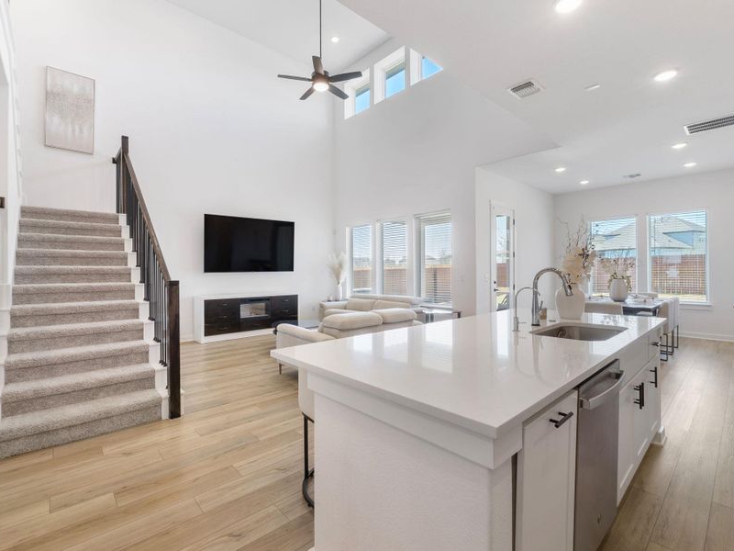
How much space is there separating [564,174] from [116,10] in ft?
25.7

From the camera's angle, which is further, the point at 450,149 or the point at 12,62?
the point at 450,149

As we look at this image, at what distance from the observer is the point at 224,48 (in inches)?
266

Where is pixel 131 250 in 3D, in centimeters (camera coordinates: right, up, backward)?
(-281, 30, -415)

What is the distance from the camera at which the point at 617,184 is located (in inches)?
274

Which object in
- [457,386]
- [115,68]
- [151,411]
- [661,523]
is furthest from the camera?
[115,68]

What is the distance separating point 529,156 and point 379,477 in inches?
208

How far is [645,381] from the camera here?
2118 mm

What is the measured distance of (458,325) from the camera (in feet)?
7.35

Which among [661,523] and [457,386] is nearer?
[457,386]

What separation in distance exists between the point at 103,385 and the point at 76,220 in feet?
8.85

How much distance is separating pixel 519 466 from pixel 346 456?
59 cm

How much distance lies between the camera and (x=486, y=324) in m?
2.28

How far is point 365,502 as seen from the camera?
1208 mm

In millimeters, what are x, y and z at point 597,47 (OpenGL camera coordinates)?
(1712, 1697, -2705)

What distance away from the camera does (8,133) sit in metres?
2.93

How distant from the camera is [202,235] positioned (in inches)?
252

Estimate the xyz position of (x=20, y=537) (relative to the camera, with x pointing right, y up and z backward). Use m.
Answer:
(-1.58, -1.20, -1.57)

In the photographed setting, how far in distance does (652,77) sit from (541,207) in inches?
175

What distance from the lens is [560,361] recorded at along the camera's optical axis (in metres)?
1.36

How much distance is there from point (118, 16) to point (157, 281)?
17.1ft

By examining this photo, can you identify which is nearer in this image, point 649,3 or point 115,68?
point 649,3

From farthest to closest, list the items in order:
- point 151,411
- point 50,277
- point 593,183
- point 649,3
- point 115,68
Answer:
point 593,183 > point 115,68 > point 50,277 > point 151,411 > point 649,3
